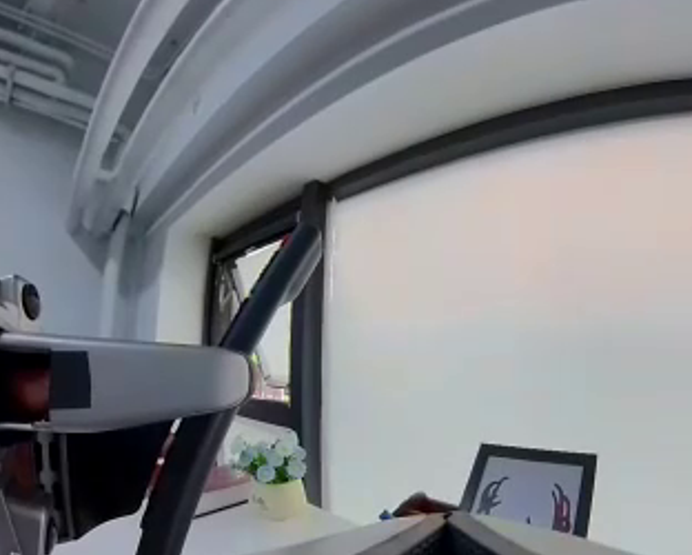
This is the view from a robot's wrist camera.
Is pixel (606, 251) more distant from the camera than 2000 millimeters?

no

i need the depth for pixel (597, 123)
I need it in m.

roughly 0.707 meters

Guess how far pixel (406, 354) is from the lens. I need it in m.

roughly 0.982 meters

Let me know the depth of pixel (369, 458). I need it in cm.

roughly 100.4 centimeters

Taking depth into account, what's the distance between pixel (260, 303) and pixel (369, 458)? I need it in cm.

roughly 102.1 centimeters

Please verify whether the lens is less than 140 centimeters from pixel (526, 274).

yes

